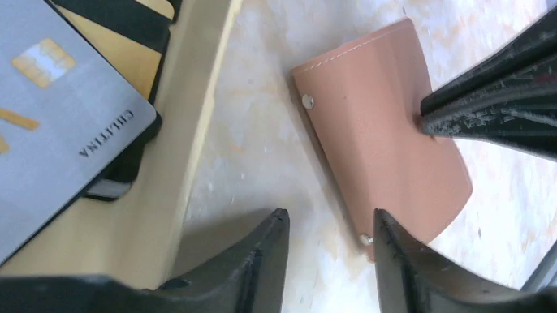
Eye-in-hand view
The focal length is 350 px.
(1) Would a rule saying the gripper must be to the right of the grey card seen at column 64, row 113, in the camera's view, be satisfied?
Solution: Yes
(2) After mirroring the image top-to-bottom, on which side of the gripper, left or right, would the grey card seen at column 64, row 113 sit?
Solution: Left
